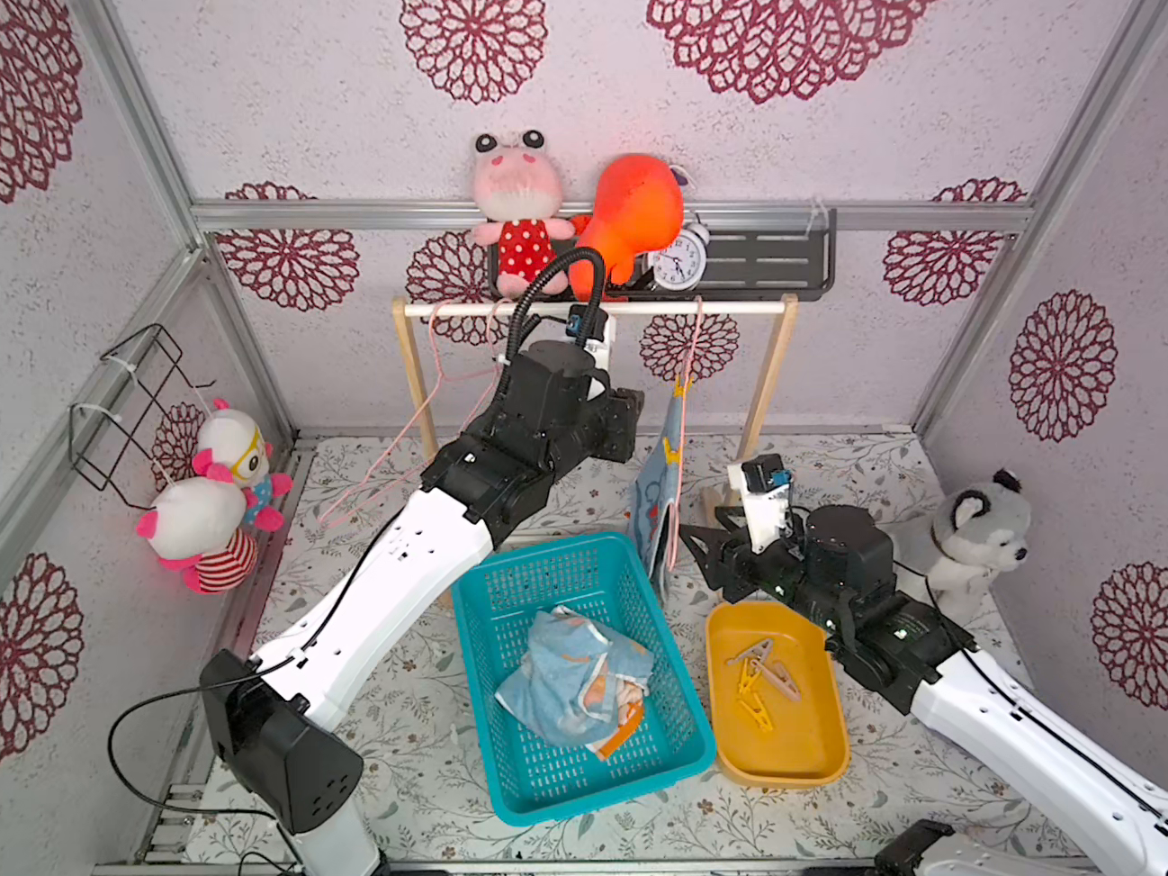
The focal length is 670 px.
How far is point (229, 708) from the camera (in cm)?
43.8
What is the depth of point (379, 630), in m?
0.468
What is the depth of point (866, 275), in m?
1.050
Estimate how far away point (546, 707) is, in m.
0.851
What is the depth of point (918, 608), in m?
0.568
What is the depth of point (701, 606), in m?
1.013
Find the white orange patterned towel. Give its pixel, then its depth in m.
(631, 697), 0.891 m
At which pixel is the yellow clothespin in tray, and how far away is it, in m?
(754, 707), 0.893 m
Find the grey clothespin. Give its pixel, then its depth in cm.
(759, 650), 94.8 cm
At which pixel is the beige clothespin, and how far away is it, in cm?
(776, 672), 92.0 cm
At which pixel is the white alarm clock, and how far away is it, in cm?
(679, 267), 91.9 cm
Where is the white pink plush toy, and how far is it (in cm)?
(195, 528), 86.8 cm
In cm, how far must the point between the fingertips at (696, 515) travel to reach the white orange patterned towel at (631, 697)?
29.1
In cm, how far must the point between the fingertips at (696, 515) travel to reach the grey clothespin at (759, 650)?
30.7
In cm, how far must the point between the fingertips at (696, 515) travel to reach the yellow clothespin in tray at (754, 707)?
31.5
